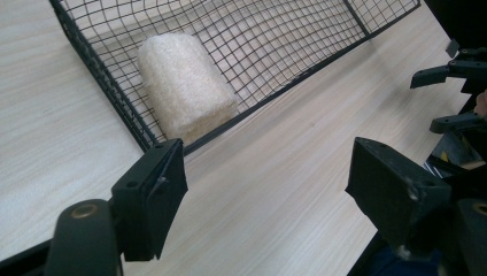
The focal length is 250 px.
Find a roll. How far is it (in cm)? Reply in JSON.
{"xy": [185, 94], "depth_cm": 18.1}
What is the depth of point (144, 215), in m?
0.067
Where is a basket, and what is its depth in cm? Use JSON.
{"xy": [299, 52], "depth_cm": 31.9}
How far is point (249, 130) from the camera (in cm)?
26.6
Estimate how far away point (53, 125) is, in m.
0.199
